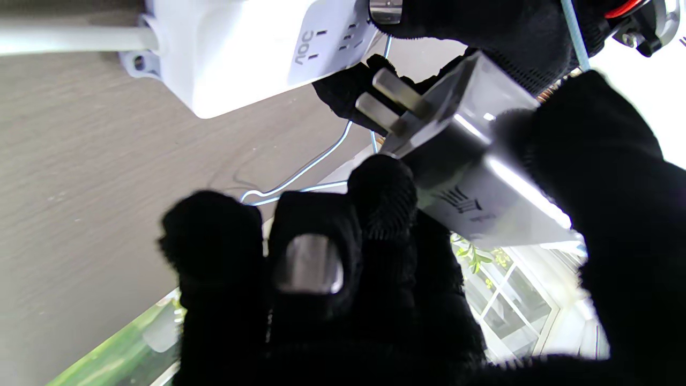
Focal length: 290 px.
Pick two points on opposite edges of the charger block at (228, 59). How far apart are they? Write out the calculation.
Real size ~ 12.0 cm
Endpoints: (121, 59), (360, 59)
Size in the image = 360 - 121 = 239 px
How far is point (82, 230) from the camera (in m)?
0.164
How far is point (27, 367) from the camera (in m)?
0.248
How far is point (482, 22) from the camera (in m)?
0.128
